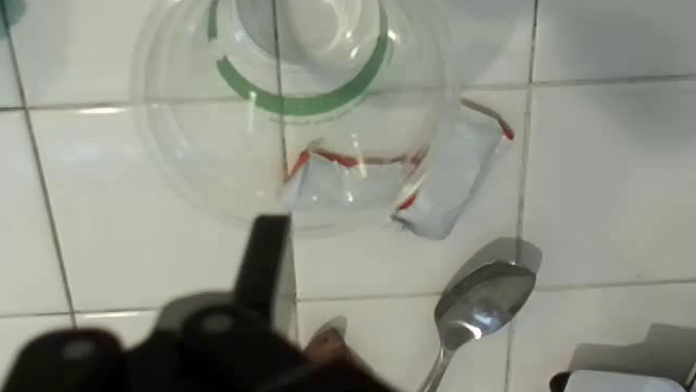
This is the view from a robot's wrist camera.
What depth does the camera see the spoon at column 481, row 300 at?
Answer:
37.5 cm
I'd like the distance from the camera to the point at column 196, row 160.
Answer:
35.8 cm
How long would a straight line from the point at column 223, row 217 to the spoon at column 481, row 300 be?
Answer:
12.9 cm
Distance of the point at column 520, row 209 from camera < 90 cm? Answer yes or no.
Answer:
yes
